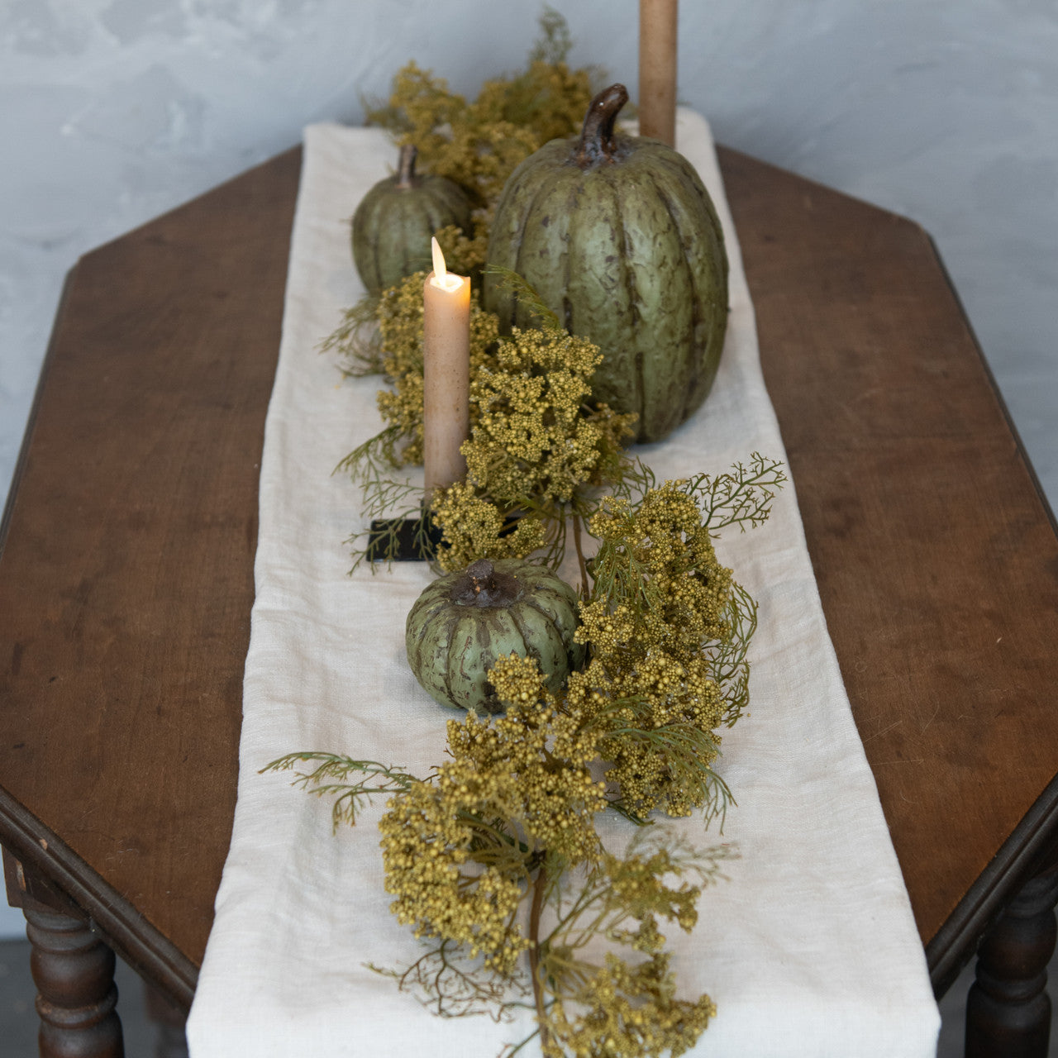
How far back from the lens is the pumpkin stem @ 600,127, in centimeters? Maybe 107.5 centimeters.
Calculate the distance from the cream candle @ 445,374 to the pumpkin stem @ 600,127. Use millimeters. It comes to 175 millimeters.
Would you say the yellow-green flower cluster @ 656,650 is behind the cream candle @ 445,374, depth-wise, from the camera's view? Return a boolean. false
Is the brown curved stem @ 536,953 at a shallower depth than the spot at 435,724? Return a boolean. true
